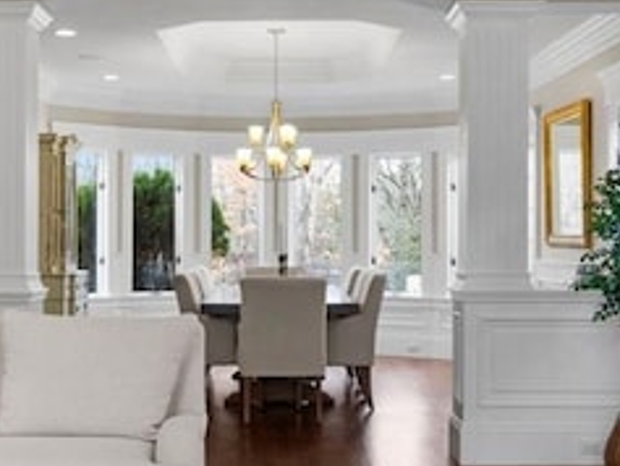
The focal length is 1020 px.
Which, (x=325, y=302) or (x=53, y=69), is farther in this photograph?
(x=53, y=69)

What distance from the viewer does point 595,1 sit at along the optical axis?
217 inches

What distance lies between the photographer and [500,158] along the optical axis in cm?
548

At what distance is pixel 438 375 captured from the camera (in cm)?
892

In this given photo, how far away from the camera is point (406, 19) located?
723 centimetres

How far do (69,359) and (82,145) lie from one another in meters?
6.42

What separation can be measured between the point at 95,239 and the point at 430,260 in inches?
133

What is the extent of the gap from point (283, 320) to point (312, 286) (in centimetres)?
30

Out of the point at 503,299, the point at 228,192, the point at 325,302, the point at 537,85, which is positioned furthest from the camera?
the point at 228,192

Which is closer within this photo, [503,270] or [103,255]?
[503,270]

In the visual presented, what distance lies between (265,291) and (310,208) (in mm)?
4130

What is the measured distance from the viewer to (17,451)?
3.32 meters

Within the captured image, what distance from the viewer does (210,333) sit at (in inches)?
286

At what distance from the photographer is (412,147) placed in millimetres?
10383

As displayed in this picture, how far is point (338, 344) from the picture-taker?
7270mm

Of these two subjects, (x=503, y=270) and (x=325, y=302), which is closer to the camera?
(x=503, y=270)

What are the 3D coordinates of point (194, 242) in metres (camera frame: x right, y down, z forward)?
(-1.20, 0.10, 10.51)

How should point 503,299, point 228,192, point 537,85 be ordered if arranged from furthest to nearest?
point 228,192
point 537,85
point 503,299

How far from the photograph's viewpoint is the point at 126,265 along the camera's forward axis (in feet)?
33.3

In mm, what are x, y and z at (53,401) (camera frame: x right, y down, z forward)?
(-942, 619, 3680)

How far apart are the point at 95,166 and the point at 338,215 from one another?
256 centimetres

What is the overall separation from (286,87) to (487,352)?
5594 mm

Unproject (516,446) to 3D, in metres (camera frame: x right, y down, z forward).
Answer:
(1.09, 1.13, 5.42)
